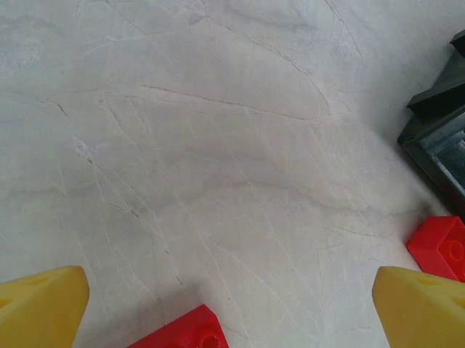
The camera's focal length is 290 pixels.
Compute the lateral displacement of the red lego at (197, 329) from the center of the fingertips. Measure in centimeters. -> Around 1.4 cm to the left.
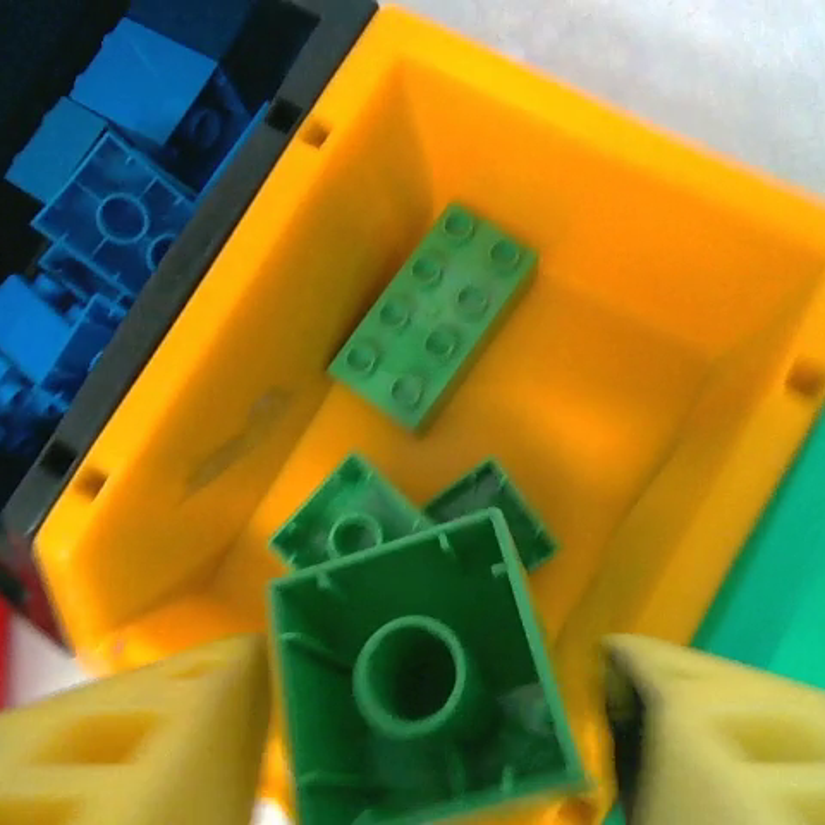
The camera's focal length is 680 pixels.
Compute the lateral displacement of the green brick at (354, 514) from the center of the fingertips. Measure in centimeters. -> Around 1.9 cm to the left.
